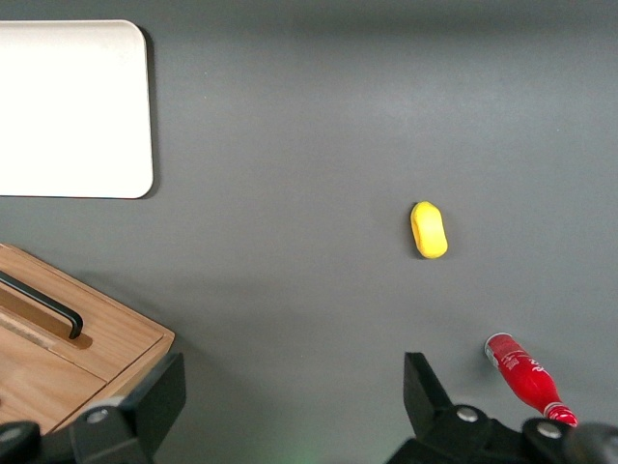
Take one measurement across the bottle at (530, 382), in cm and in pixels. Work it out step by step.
True size ≈ 4.8 cm
Opposite edges: (517, 394), (545, 371)
Apparent size = √((545 − 517)² + (394 − 371)²) = 36 px
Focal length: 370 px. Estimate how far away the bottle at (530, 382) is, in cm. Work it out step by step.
Distance from the camera = focal length × true size ÷ apparent size = 370 × 4.8 ÷ 36 = 49.3 cm
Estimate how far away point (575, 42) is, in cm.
52.5
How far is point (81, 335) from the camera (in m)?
0.509
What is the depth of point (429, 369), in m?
0.120
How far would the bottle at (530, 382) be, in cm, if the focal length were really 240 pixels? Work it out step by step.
Distance from the camera = focal length × true size ÷ apparent size = 240 × 4.8 ÷ 36 = 32.0 cm
